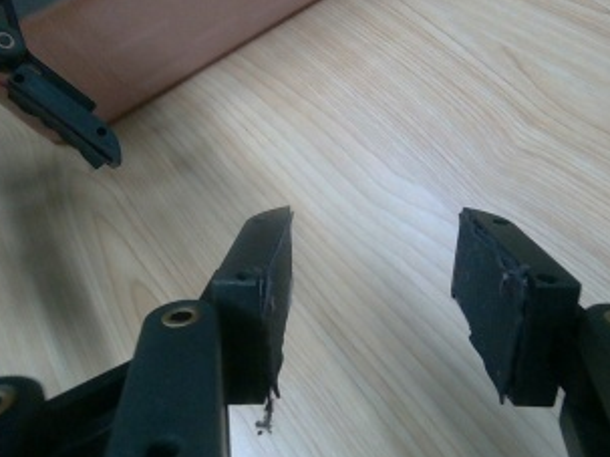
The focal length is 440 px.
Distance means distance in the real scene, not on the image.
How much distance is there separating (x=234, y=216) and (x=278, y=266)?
132mm

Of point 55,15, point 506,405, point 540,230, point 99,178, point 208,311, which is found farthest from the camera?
point 99,178

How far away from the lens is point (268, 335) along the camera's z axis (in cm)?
7.7

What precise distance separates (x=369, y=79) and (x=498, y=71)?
0.068 m

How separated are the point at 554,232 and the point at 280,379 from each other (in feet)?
0.416

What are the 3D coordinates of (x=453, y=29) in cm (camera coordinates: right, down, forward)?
(8.6, -11.5, 24.5)

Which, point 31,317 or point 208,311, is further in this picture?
point 31,317

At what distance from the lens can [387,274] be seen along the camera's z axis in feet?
0.600

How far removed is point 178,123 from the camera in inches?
9.96

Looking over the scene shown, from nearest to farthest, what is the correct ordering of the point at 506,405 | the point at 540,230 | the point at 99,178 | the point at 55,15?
the point at 506,405, the point at 540,230, the point at 55,15, the point at 99,178

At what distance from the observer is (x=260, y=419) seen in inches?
6.56

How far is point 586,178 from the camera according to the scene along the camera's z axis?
0.184 meters

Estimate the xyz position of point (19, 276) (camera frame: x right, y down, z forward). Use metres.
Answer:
(-0.141, 0.024, 0.224)

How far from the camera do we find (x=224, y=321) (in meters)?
0.075

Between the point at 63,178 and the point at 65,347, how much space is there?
100 millimetres

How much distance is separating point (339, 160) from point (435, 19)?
4.48 inches

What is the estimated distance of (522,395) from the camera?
0.077 m

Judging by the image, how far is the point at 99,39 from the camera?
22.2 centimetres

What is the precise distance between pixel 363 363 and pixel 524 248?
10.1 centimetres

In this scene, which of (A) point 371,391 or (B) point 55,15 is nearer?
(A) point 371,391

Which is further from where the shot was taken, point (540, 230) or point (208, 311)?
point (540, 230)

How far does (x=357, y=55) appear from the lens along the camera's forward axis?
0.820ft

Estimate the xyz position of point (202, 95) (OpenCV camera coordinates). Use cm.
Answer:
(-6.0, -7.8, 26.0)
